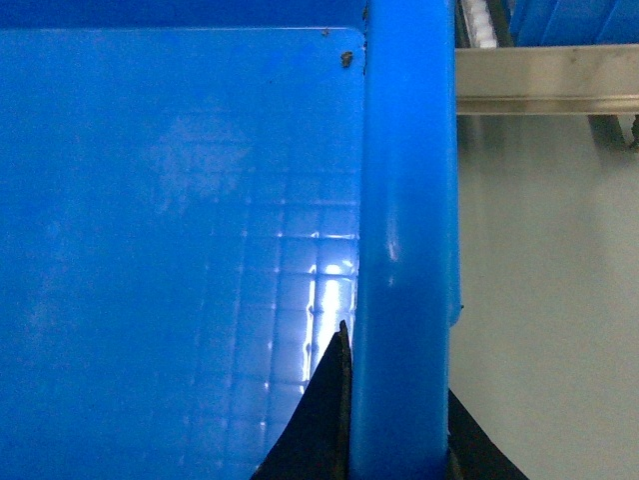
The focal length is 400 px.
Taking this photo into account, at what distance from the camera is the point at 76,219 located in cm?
25.2

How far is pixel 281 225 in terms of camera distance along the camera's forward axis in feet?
0.78

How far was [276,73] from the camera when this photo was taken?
25.5cm

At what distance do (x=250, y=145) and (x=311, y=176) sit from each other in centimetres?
4.3

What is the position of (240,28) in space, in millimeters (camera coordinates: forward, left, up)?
(273, 58, 150)

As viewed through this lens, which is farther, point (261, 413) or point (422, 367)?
point (261, 413)

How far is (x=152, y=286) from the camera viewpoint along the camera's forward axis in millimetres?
234

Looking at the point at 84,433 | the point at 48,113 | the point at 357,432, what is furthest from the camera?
the point at 48,113

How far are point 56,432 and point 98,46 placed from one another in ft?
0.81

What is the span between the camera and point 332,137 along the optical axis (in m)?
0.25

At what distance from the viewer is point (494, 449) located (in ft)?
0.21

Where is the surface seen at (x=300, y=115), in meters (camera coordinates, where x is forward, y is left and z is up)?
(0.248, 0.016, 0.082)

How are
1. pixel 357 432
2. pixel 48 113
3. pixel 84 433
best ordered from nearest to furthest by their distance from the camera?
pixel 357 432, pixel 84 433, pixel 48 113

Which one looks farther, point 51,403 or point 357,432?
point 51,403

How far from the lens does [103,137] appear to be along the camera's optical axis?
26.1 cm

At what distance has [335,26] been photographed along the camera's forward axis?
0.27 meters

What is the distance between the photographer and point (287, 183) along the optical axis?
0.798 ft

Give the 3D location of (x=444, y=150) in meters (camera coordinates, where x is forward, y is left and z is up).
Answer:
(0.072, -0.021, 0.018)

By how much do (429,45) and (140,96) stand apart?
0.24 metres

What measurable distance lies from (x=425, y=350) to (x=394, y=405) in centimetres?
1.0

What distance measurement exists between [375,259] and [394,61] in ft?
0.12

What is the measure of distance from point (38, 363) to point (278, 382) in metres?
0.14
